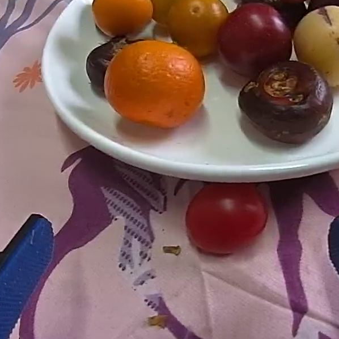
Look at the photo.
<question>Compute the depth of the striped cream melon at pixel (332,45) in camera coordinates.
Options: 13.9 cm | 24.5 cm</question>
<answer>13.9 cm</answer>
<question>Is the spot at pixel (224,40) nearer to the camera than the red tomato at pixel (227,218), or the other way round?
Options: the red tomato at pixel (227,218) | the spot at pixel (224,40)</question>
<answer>the red tomato at pixel (227,218)</answer>
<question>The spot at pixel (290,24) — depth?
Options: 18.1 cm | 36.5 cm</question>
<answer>18.1 cm</answer>
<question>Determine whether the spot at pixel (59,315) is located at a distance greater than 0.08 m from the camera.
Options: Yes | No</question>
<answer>Yes</answer>
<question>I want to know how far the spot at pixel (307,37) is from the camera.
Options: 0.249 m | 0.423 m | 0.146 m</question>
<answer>0.146 m</answer>
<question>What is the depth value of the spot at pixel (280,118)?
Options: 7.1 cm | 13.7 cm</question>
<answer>13.7 cm</answer>
